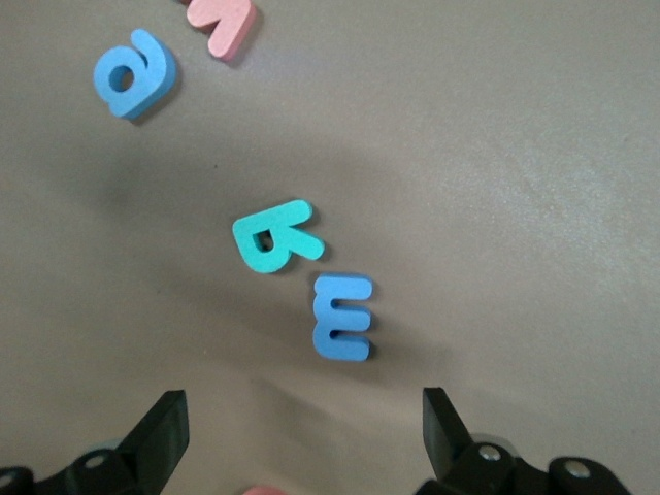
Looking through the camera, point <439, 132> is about 15.7 cm away.
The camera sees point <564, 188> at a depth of 15.5 cm.
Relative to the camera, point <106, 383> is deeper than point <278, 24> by 3.7 cm.
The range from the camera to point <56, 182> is 18.1 cm.
